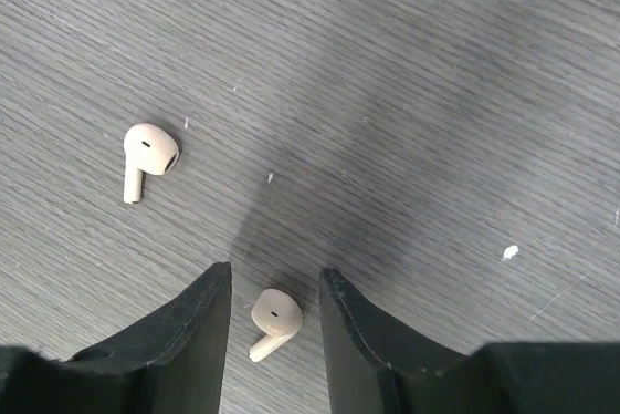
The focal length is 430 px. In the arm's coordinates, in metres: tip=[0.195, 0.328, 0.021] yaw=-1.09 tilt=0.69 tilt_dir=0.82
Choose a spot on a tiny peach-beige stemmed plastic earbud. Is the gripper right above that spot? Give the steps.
Tiny peach-beige stemmed plastic earbud: pixel (274, 319)
Going straight down, the gripper lands at: (277, 274)
Error right in the picture ≈ 0.001 m
Error up in the picture ≈ -0.016 m
Picture right, in the arm's axes = (cos(yaw), sin(yaw)) = (cos(-1.09), sin(-1.09)) = (0.462, -0.887)
Picture up, in the arm's axes = (-sin(yaw), cos(yaw)) = (0.887, 0.462)
Move = error right × picture right + error up × picture up = 0.001 × (0.462, -0.887) + (-0.016) × (0.887, 0.462) = (-0.014, -0.008) m
New position = tip + move = (0.195, 0.328) + (-0.014, -0.008) = (0.181, 0.320) m
Distance to move = √((-0.014)² + (-0.008)²) = 0.016 m
Lined up (within 0.02 m)? 0.016 < 0.02, so yes
